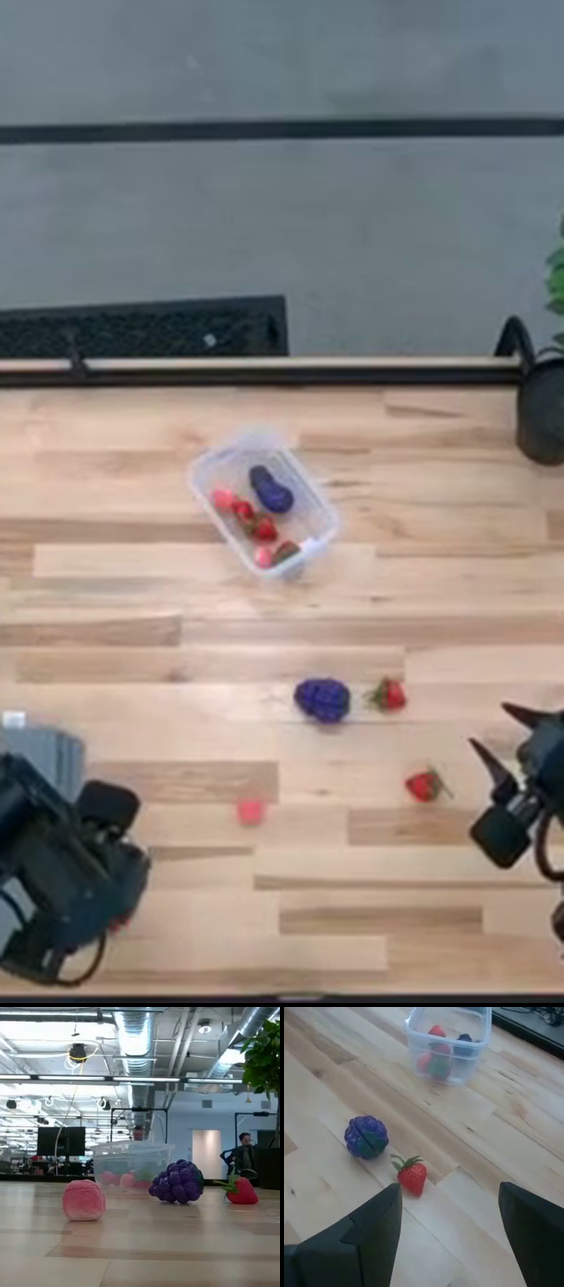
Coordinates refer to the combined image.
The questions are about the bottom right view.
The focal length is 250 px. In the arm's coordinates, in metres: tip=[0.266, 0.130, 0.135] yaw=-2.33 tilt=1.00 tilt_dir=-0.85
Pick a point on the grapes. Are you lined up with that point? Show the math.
Grapes: at (366, 1136)
Spot straight below the gripper: (414, 1268)
Offset right in the picture ~ -0.060 m
Offset up in the picture ~ 0.123 m
Picture right, in the arm's axes = (cos(yaw), sin(yaw)) = (cos(-2.33), sin(-2.33)) = (-0.688, -0.725)
Picture up, in the arm's axes = (-sin(yaw), cos(yaw)) = (0.725, -0.688)
Move = offset right * picture right + offset up * picture up = -0.060 * (-0.688, -0.725) + 0.123 * (0.725, -0.688) = (0.130, -0.041) m
Goal = tip + move = (0.266, 0.130) + (0.130, -0.041) = (0.396, 0.089) m
Distance to move = sqrt(0.130**2 + (-0.041)**2) = 0.136 m
Lined up (within 0.02 m)? 0.136 >= 0.02, so no
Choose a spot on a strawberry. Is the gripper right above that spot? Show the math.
Strawberry: at (413, 1176)
Spot straight below the gripper: (414, 1268)
Offset right in the picture ~ -0.006 m
Offset up in the picture ~ 0.086 m
Picture right, in the arm's axes = (cos(yaw), sin(yaw)) = (cos(-2.33), sin(-2.33)) = (-0.688, -0.725)
Picture up, in the arm's axes = (-sin(yaw), cos(yaw)) = (0.725, -0.688)
Move = offset right * picture right + offset up * picture up = -0.006 * (-0.688, -0.725) + 0.086 * (0.725, -0.688) = (0.066, -0.055) m
Goal = tip + move = (0.266, 0.130) + (0.066, -0.055) = (0.332, 0.075) m
Distance to move = sqrt(0.066**2 + (-0.055)**2) = 0.086 m
Lined up (within 0.02 m)? 0.086 >= 0.02, so no
